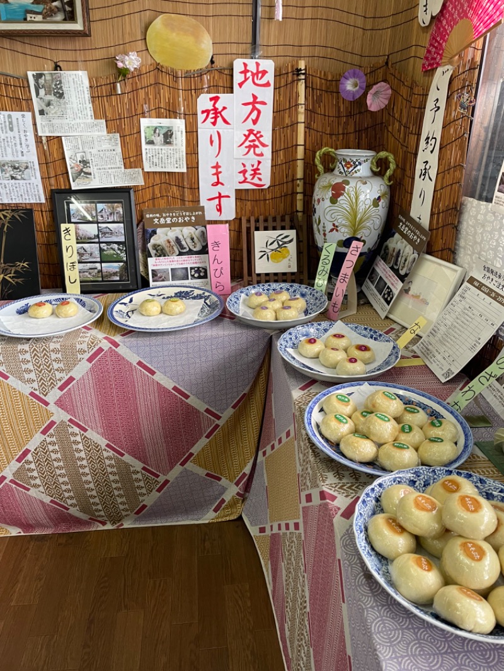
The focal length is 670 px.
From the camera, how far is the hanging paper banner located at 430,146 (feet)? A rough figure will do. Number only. 6
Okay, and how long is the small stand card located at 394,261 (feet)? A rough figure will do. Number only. 1
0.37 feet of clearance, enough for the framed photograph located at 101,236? No.
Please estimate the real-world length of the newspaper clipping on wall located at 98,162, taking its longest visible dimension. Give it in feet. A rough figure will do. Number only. 1
